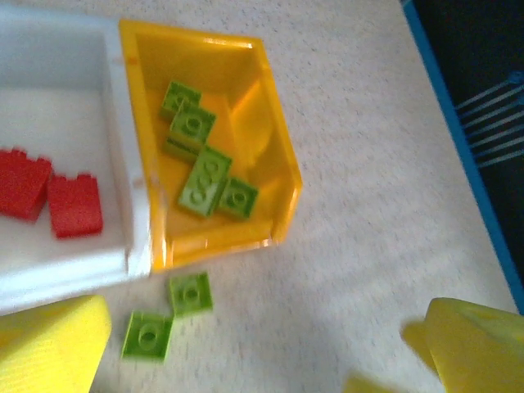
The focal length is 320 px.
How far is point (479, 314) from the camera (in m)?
0.08
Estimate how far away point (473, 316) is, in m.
0.08
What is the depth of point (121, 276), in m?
0.22
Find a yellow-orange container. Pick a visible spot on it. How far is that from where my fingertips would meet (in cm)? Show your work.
Where the fingertips would meet: at (266, 313), depth ≈ 9.3 cm
Yellow-orange container: at (270, 156), depth ≈ 28.1 cm
Ahead = object depth - fingertip depth = 28.1 - 9.3 = 18.8 cm
Right of the fingertips ≈ 0.6 cm
Down from the fingertips ≈ -6.9 cm
Straight-line distance = √(ahead² + right² + down²) = √(18.8² + 0.6² + (-6.9)²) = 20.0 cm
